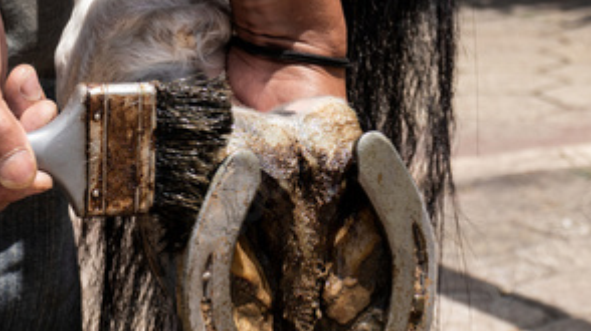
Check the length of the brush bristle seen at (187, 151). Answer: 7.9 cm.
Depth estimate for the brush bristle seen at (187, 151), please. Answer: 91.3 cm.
